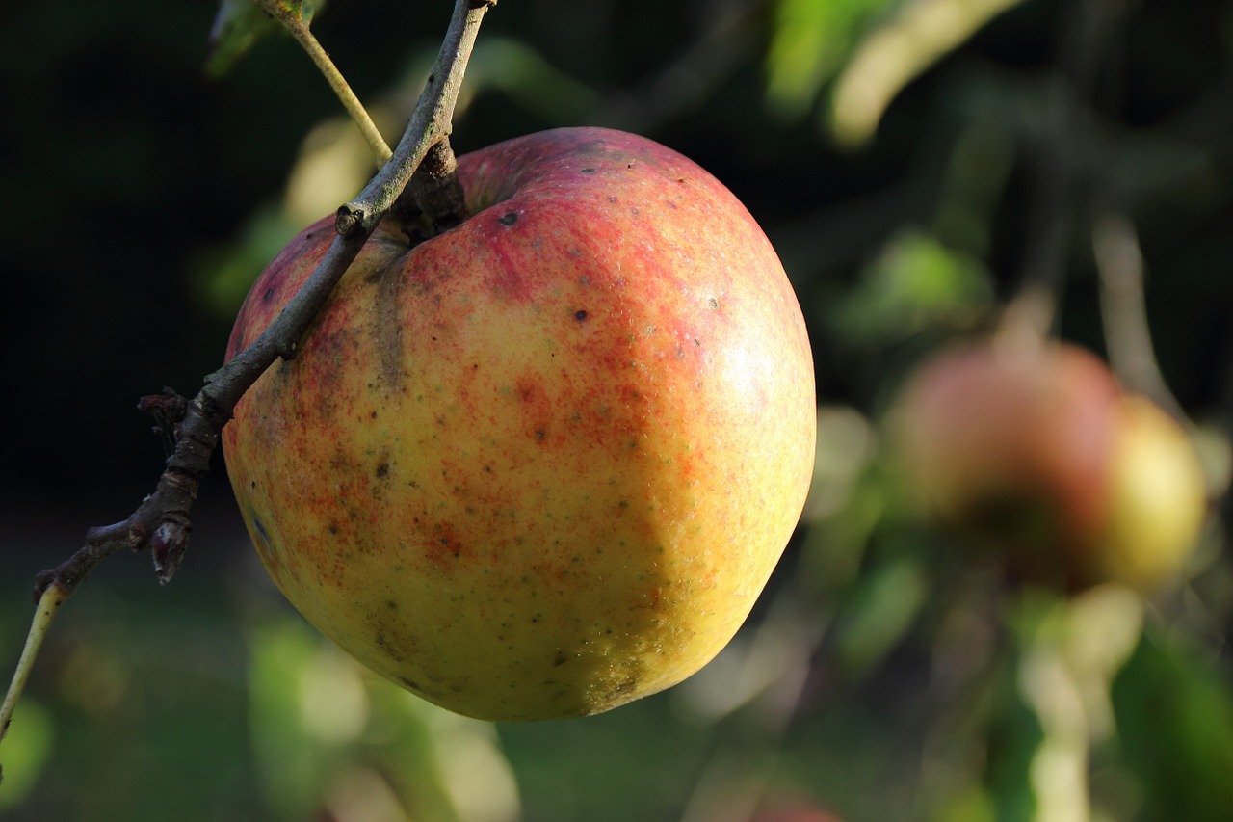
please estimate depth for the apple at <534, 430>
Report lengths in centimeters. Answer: Approx. 25.0 centimetres
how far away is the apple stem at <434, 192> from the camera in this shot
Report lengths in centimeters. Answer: Approx. 26.4 centimetres
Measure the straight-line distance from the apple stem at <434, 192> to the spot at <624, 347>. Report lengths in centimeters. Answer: Approx. 3.5 centimetres
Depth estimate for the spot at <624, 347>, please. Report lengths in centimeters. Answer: Approx. 25.2 centimetres
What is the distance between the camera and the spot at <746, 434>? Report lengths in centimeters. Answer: Approx. 25.8 centimetres
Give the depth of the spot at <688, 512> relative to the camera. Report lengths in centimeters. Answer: Approx. 25.6 centimetres
